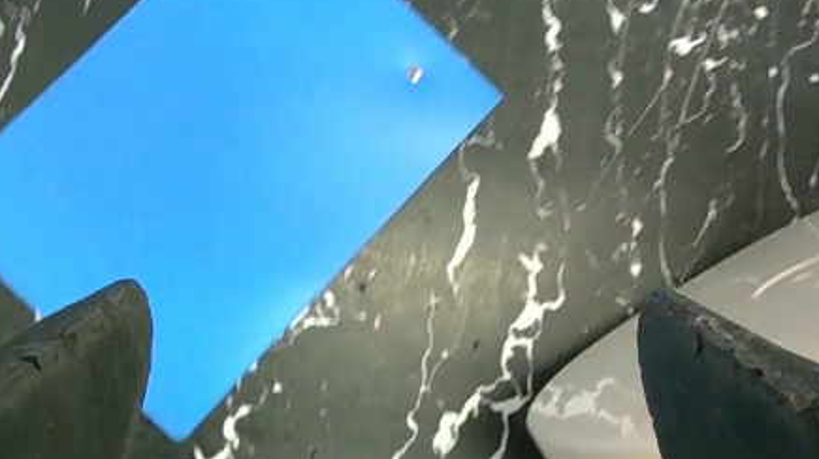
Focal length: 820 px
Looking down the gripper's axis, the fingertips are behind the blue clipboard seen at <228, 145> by 19.5 cm.
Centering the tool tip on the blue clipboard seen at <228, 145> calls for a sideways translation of 8.4 cm left.
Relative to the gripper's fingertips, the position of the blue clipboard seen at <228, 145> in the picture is higher.
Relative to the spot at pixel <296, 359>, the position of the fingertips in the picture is higher.
